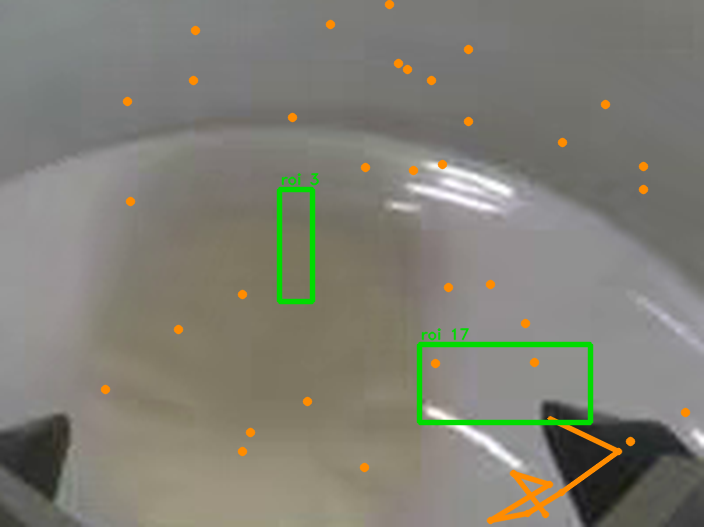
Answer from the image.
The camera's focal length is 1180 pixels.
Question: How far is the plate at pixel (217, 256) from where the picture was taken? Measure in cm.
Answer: Roughly 27.6 cm from the viewpoint.

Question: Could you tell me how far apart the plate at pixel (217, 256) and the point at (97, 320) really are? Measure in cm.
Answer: The distance is about 3.2 cm.

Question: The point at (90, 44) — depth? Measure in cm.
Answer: Approximately 28.3 cm.

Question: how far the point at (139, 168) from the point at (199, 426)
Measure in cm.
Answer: My estimate is 6.3 cm.

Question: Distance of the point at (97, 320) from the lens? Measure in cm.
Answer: It's roughly 27.4 cm from the lens.

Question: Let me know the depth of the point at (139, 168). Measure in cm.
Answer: Roughly 26.7 cm.

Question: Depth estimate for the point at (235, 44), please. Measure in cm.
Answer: Estimated at 28.9 cm.

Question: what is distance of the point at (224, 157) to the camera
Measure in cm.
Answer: About 27.0 cm.

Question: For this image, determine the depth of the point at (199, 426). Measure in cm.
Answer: Close to 27.9 cm.

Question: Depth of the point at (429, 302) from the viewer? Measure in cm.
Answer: The camera is 28.7 cm from the point at (429, 302).

